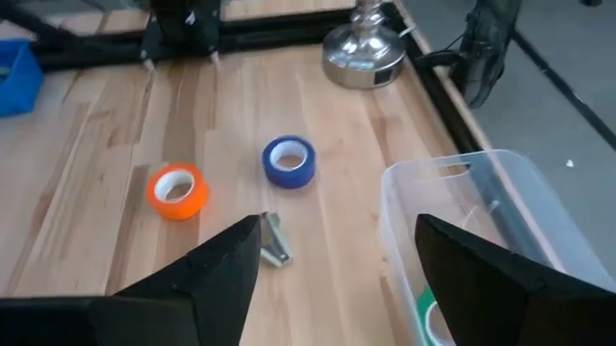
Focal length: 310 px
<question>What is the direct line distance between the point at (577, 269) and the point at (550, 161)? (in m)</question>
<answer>1.479 meters.</answer>
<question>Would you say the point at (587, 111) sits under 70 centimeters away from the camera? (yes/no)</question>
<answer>No.</answer>
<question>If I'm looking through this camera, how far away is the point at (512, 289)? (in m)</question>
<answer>0.062 meters.</answer>
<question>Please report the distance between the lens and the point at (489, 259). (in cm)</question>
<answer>7.1 centimeters.</answer>
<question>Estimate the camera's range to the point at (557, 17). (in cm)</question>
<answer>217.8 centimeters.</answer>
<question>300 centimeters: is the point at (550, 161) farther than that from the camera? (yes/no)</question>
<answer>No.</answer>
